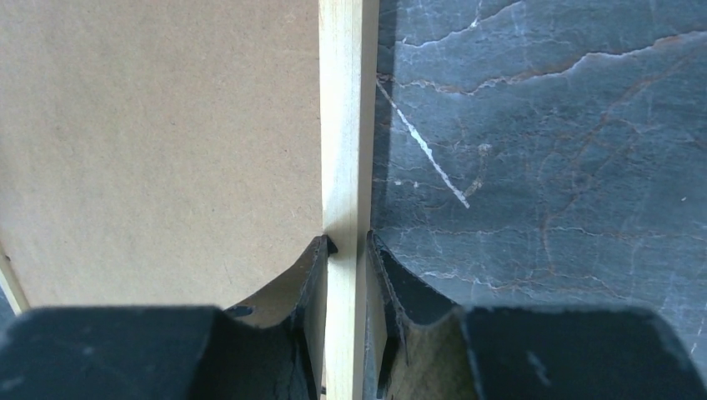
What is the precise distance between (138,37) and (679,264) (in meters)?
0.228

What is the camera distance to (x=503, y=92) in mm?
115

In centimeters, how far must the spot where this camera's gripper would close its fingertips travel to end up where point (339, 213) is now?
1.2

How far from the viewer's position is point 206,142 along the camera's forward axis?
172 mm

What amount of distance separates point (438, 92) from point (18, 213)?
32.8cm

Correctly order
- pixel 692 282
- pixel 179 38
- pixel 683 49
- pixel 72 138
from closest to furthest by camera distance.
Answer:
pixel 683 49 < pixel 692 282 < pixel 179 38 < pixel 72 138

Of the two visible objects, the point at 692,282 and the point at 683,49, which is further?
the point at 692,282

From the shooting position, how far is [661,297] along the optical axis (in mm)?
121

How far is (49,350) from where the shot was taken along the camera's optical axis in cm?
3.1

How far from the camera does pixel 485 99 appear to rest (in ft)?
0.386

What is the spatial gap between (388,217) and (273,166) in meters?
0.056

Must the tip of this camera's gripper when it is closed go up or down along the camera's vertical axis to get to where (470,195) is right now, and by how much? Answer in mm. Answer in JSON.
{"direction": "up", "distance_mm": 19}

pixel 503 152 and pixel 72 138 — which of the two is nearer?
pixel 503 152

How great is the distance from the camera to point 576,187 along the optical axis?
118mm

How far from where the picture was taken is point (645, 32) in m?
0.096

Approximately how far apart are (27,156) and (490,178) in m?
0.289

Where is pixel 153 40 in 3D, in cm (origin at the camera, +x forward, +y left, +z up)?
(16.0, 8.8, 7.2)

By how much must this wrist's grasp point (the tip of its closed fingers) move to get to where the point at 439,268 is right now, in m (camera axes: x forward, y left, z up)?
(0.000, -0.038, -0.011)

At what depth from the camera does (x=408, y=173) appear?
139 millimetres

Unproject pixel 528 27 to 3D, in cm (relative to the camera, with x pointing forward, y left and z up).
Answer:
(10.6, -5.2, 5.2)

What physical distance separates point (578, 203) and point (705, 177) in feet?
0.105

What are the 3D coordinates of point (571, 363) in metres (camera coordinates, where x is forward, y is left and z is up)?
(0.030, -0.019, -0.014)

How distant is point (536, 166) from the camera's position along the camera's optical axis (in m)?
0.120

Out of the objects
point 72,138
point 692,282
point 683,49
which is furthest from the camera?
point 72,138

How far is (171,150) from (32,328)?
16.8 centimetres

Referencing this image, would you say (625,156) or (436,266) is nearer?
(625,156)

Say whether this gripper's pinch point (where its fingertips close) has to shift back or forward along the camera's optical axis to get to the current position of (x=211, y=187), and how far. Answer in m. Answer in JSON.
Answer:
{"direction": "forward", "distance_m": 0.033}
